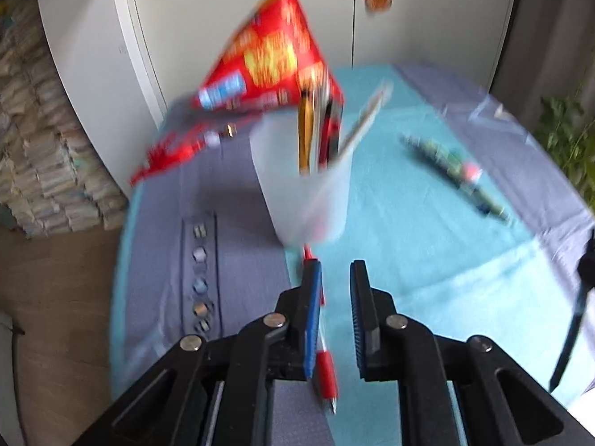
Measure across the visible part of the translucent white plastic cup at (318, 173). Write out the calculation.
Actual span ≈ 6.2 cm
Endpoints: (260, 183), (350, 169)
Span in the image = √((350 − 260)² + (183 − 169)²) = 91 px
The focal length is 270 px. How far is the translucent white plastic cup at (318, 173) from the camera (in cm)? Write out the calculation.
Depth = focal length × actual span / span in the image = 270 × 6.2 / 91 = 18.4 cm
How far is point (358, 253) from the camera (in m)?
0.237
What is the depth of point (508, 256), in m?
0.230
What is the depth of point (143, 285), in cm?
20.0
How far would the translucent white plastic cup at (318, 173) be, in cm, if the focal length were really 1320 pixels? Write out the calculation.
Depth = focal length × actual span / span in the image = 1320 × 6.2 / 91 = 89.9 cm
